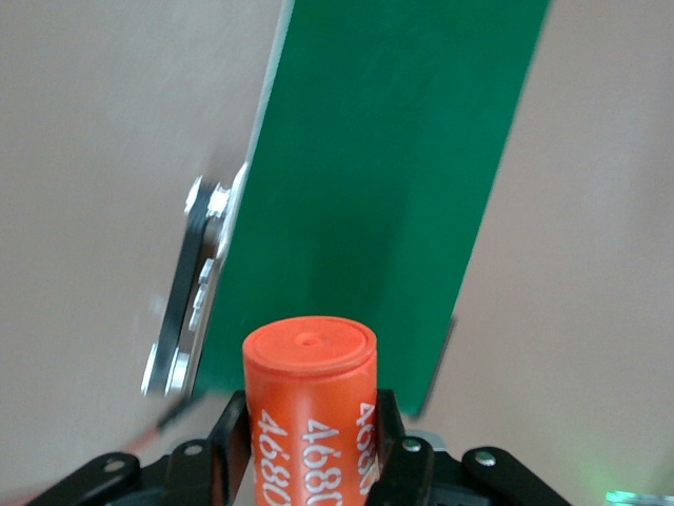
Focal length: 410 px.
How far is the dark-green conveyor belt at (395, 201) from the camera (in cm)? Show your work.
Real size ~ 14.2 cm
Edge pixels: (252, 163), (479, 223)
Size in the image = sqrt((479 - 252)**2 + (223 - 163)**2) = 235 px
Depth = focal length * real size / size in the image = 410 * 14.2 / 235 = 24.8 cm
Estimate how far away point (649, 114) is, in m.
0.36
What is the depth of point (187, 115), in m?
0.27
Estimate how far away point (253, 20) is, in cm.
26.9
